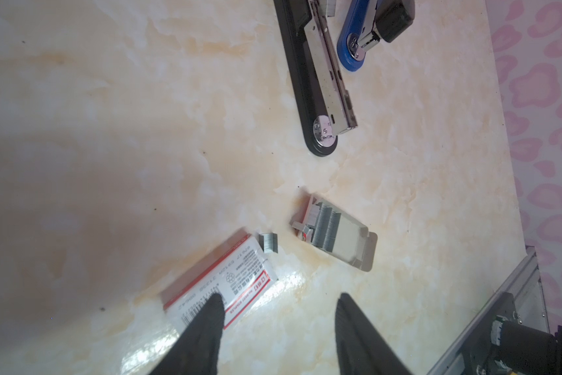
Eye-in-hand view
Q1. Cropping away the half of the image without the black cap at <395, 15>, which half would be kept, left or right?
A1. right

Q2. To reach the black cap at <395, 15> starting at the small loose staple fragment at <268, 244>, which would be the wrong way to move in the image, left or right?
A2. left

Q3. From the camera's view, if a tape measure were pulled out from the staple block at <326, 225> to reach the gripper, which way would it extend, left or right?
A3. left

